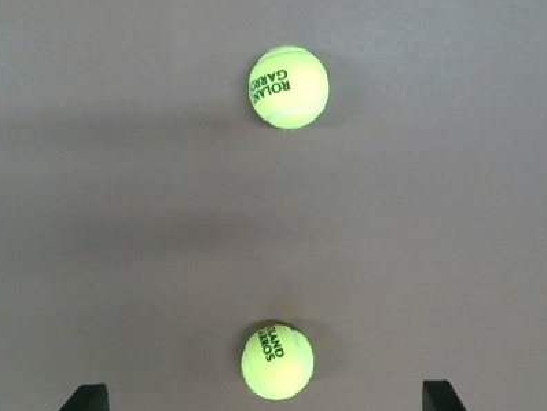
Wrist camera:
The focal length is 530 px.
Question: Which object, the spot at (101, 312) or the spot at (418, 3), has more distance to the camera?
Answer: The spot at (101, 312)

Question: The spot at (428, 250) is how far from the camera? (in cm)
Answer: 50.6 cm

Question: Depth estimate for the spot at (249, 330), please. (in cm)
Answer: 53.2 cm

